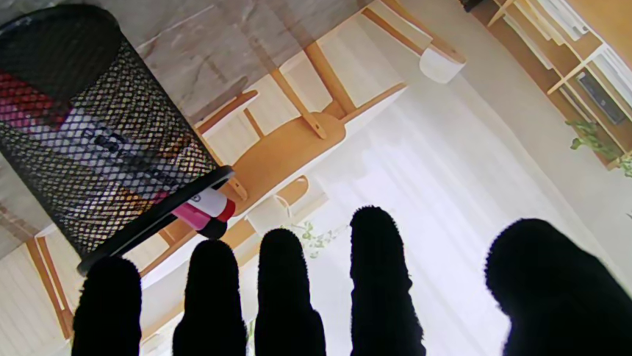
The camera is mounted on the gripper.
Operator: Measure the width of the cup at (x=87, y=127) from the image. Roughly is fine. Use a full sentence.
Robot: To fit around the cup at (x=87, y=127), the fingers should spread 10 cm.
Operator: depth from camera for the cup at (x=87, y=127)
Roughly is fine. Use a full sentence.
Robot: In this image, the depth of the cup at (x=87, y=127) is roughly 18 cm.
